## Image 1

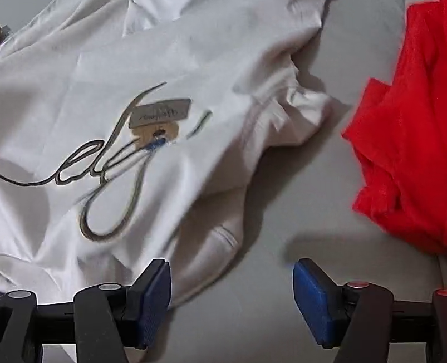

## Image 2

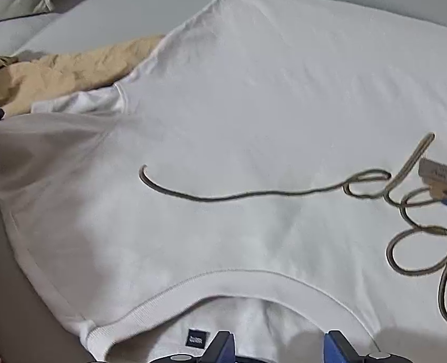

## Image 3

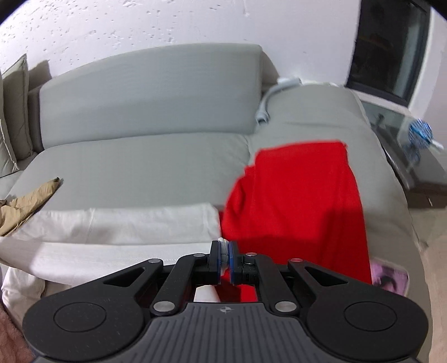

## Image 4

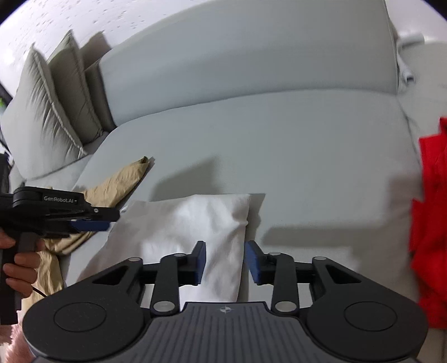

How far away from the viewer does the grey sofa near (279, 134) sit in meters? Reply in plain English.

About 0.311m from the camera.

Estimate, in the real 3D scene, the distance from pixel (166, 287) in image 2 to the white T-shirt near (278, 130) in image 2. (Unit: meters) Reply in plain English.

~0.170m

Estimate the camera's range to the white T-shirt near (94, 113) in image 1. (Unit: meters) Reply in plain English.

It's 0.348m away.

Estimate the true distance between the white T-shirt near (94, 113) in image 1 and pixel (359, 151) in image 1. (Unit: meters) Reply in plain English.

Somewhere around 0.222m.

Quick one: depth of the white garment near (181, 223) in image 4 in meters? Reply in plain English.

It's roughly 0.256m from the lens.

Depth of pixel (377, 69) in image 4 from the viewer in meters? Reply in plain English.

About 0.289m from the camera.

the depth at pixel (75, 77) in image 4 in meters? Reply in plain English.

Approximately 0.481m.

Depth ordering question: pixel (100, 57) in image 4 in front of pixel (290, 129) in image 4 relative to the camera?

no

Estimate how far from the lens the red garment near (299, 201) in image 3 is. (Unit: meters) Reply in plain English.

That's 0.272m.

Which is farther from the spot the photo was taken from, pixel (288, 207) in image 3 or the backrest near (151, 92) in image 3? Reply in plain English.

The backrest near (151, 92) in image 3.

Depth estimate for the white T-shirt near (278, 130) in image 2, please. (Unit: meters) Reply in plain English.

It's 0.333m away.

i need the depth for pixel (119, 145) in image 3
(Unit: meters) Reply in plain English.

Somewhere near 0.532m.

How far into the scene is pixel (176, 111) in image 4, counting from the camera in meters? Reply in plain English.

0.499m.

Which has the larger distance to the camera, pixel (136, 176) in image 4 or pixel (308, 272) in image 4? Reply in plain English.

That would be pixel (136, 176) in image 4.

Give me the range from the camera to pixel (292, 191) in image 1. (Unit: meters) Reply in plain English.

Approximately 0.282m.

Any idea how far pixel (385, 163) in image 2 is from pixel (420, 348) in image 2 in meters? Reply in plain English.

0.158m or so.

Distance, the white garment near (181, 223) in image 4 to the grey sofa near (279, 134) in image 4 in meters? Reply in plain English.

Somewhere around 0.200m.

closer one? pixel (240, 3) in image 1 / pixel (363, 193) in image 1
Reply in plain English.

Pixel (363, 193) in image 1 is nearer the lens.

